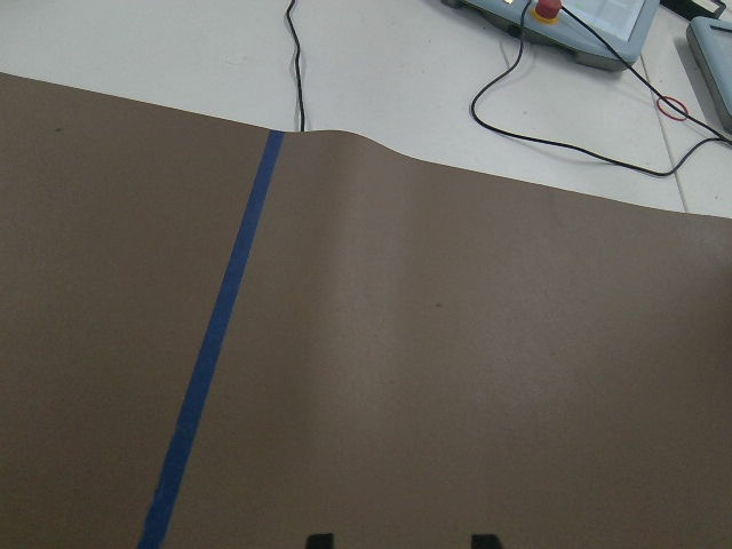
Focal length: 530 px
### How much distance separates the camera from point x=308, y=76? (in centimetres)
57.2 cm

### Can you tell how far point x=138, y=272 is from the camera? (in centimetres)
29.5 cm

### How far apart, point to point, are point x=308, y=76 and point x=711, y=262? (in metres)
0.419 m

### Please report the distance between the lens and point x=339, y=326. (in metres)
0.298 m

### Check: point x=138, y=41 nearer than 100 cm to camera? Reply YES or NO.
YES

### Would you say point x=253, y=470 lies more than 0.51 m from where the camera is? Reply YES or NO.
NO

